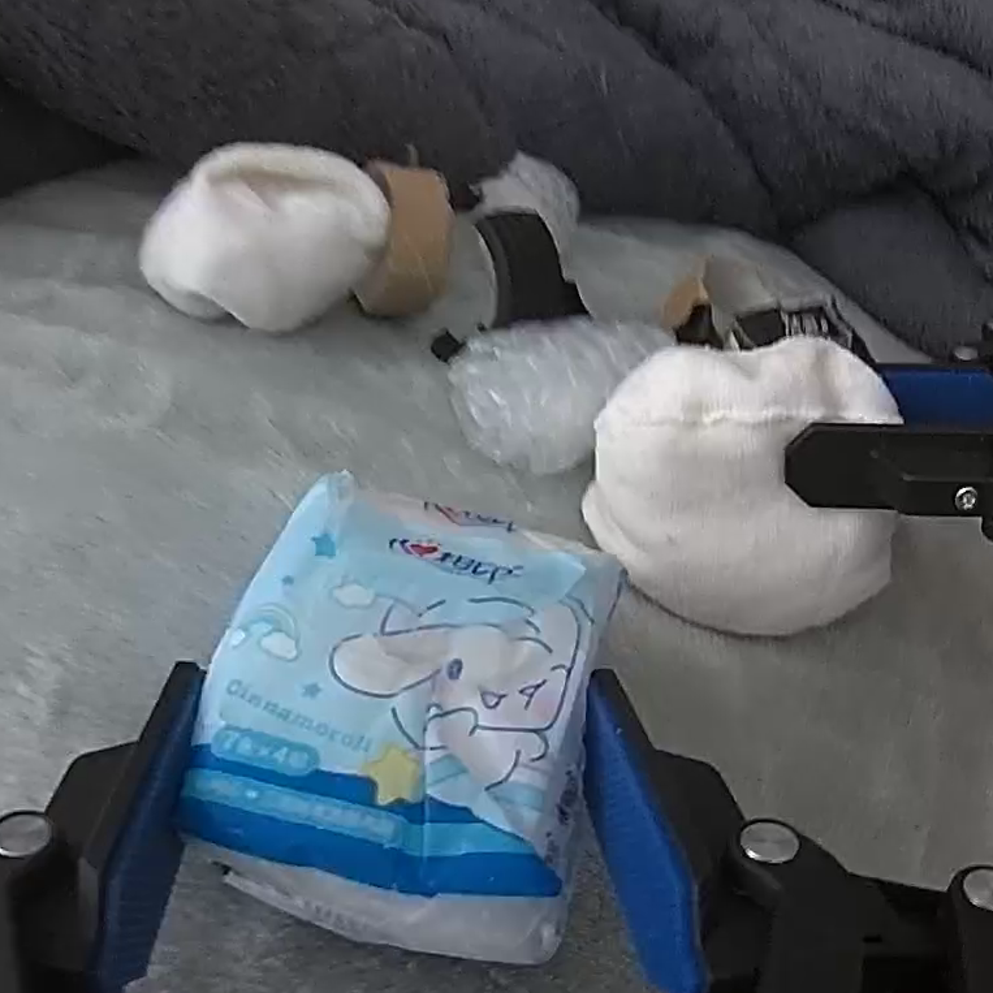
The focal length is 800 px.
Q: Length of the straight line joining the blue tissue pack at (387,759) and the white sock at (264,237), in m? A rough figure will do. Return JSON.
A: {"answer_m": 0.14}
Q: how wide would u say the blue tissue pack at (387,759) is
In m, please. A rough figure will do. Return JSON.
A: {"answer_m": 0.05}
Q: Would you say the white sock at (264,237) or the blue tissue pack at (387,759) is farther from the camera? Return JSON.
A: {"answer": "white sock"}
